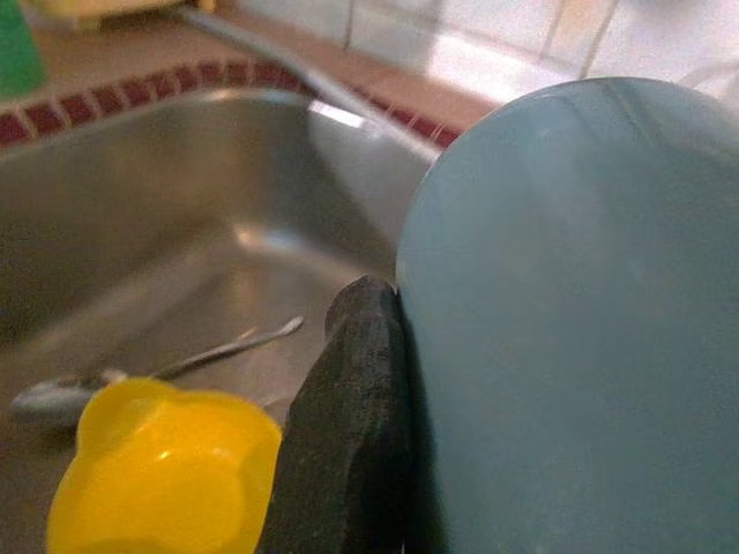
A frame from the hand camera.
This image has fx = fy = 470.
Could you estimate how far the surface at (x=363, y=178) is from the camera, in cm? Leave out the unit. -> 33.7
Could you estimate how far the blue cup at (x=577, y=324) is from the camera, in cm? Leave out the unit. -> 6.1
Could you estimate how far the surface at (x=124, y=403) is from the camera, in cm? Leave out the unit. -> 24.7
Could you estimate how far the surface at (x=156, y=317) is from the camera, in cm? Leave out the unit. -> 35.0
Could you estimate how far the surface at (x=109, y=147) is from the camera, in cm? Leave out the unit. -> 29.0
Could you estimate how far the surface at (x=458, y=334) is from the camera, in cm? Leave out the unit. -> 6.8
